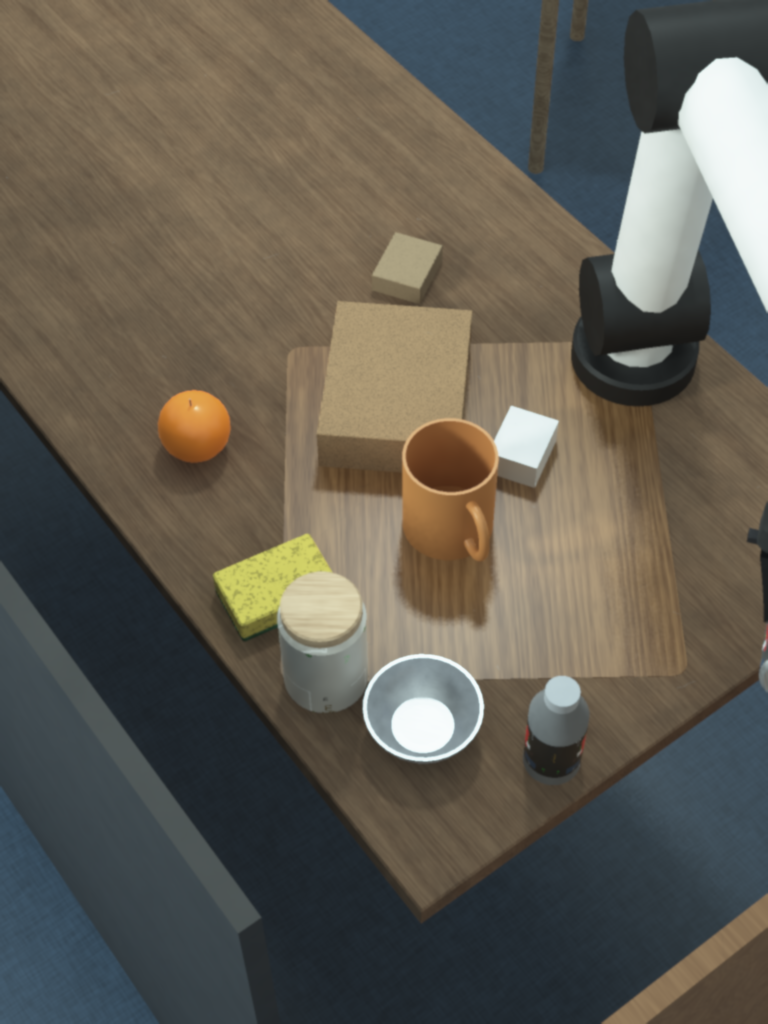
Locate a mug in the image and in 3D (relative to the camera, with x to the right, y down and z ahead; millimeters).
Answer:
[449, 468], at (66, -44, 1675)

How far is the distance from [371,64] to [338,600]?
88.4 cm

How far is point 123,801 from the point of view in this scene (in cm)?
133.4

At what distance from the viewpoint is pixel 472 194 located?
1.949 m

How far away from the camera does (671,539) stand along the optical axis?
1665 millimetres

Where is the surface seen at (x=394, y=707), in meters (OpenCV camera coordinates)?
(0.010, 0.182, 1.551)

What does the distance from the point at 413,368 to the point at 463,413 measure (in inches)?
2.76

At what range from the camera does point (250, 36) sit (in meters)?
2.115

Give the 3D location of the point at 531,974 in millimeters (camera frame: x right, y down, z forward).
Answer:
(191, 600, 2162)

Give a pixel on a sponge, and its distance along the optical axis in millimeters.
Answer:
(265,584), 1600 millimeters

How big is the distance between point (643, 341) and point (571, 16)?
5.810 feet

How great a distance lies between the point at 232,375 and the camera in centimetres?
179.2

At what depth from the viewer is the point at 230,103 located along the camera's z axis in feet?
6.703

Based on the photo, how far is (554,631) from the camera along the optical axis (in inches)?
63.13

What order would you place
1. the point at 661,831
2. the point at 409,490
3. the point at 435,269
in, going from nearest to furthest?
the point at 409,490, the point at 435,269, the point at 661,831

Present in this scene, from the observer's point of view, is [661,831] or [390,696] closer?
[390,696]

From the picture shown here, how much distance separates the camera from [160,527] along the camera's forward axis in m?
1.678

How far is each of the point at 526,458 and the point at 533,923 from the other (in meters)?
0.794
